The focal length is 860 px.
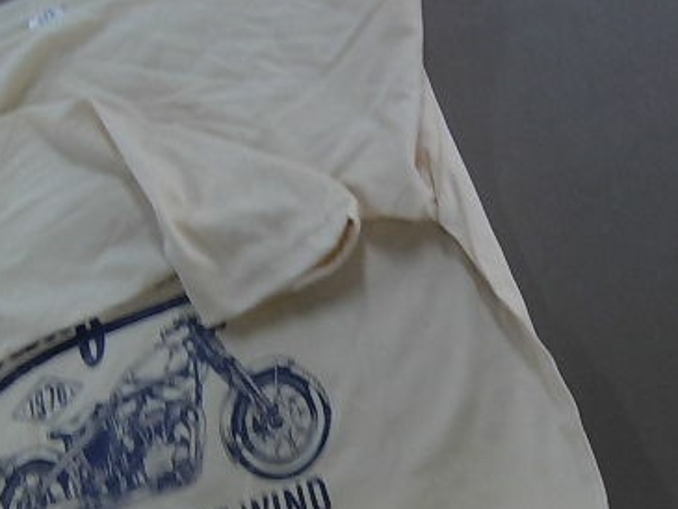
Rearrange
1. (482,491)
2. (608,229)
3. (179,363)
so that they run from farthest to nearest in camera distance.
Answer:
(179,363) → (608,229) → (482,491)

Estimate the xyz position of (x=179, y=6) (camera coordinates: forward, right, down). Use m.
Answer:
(0.463, -0.082, -0.128)

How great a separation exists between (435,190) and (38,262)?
0.201m

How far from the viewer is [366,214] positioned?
403mm

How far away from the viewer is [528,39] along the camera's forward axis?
412 mm

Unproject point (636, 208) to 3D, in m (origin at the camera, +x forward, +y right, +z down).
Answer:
(0.375, 0.132, -0.020)

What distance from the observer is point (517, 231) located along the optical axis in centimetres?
38.7

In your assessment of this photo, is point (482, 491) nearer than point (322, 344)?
Yes

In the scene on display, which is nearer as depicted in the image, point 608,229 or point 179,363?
point 608,229

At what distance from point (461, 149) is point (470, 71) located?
4.0 centimetres

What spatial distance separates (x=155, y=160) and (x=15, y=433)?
0.480 ft

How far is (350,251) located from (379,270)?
0.053 feet

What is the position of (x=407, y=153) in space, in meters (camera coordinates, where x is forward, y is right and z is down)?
(0.408, 0.033, -0.048)

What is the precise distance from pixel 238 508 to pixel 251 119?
187 mm

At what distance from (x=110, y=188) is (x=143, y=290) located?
0.192 feet

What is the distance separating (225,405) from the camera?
15.27 inches

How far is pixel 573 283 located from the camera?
1.227 feet

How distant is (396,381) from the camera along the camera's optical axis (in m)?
0.372

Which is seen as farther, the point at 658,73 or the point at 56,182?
the point at 56,182

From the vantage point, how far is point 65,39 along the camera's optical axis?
47.4 cm

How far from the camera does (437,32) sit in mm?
426

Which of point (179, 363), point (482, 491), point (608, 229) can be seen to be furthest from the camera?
point (179, 363)

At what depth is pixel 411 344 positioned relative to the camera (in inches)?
14.78
